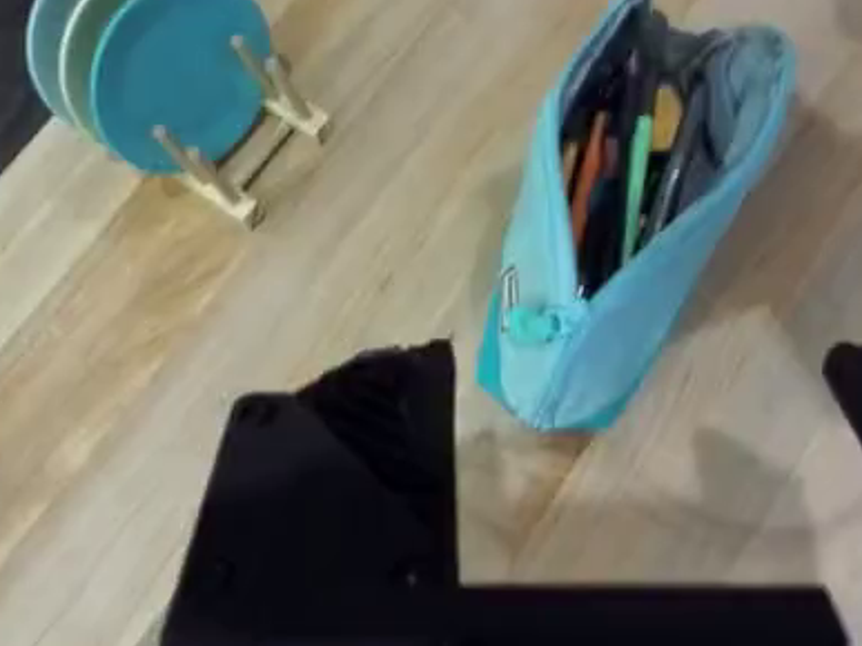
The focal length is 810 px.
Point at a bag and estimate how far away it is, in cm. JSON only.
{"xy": [571, 346], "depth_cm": 35.4}
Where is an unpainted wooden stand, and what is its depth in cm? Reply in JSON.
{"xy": [299, 116], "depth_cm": 48.7}
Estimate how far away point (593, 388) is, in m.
0.385
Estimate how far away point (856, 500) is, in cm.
40.1
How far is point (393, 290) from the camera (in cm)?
46.6
